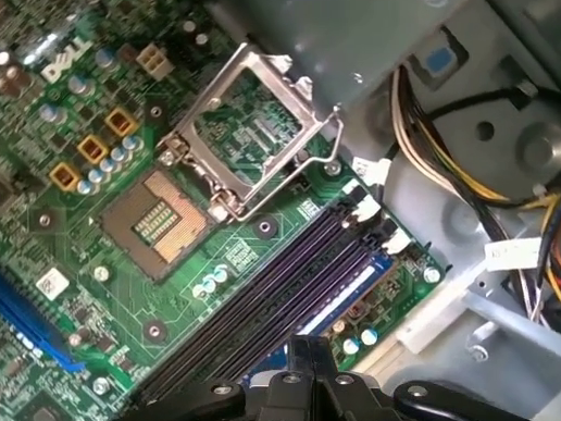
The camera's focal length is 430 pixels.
Q1. gripper aperture needed for the open processor socket? [meters] No need to be exact.
A1. I'd put it at 0.04 m.

Q2. Tell me the distance from the viewpoint to the open processor socket. [meters] No need to be exact.
A2. Somewhere near 0.21 m.

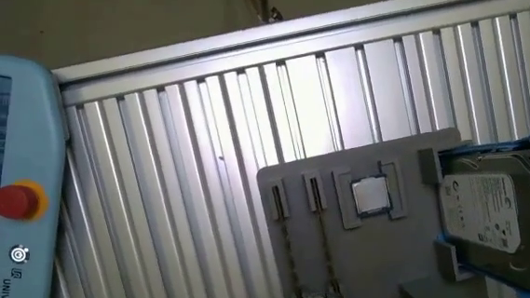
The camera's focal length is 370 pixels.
Q3. gripper aperture needed for the square silver chip? [meters] No need to be exact.
A3. I'd put it at 0.03 m.

Q4. Tell me the distance from the viewpoint to the square silver chip. [meters] No need to be exact.
A4. Somewhere near 0.35 m.

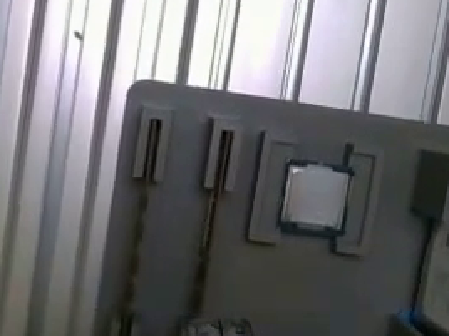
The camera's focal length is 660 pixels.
Q5. gripper aperture needed for the processor chip? [meters] No need to be exact.
A5. I'd put it at 0.03 m.

Q6. Tell me the distance from the viewpoint to the processor chip. [meters] No need to be exact.
A6. Somewhere near 0.34 m.

